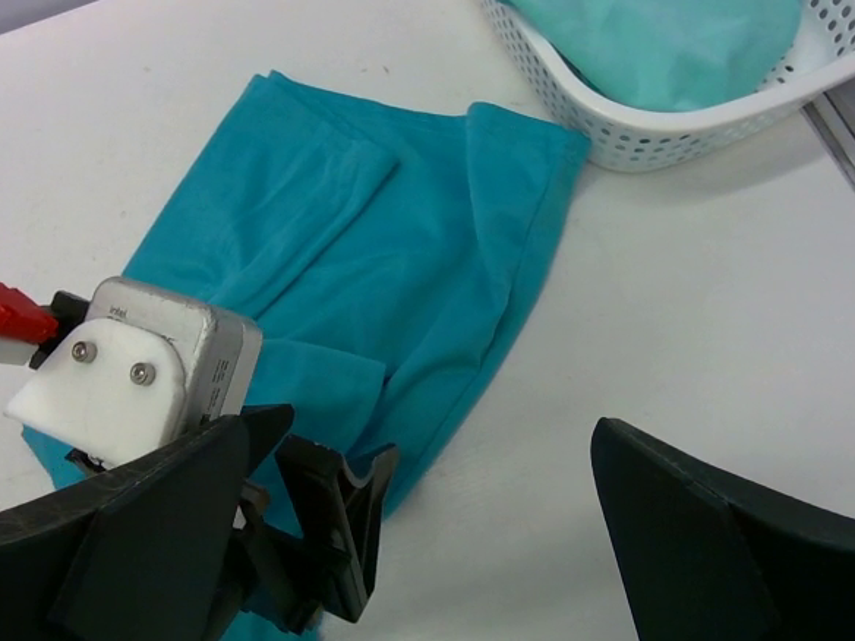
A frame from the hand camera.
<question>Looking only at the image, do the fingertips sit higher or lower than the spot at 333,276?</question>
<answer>lower</answer>
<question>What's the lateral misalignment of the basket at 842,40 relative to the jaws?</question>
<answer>11 inches to the right</answer>
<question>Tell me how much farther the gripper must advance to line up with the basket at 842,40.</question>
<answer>13 inches</answer>
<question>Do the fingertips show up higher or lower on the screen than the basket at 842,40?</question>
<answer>lower</answer>
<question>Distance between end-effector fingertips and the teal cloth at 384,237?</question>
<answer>10 inches</answer>
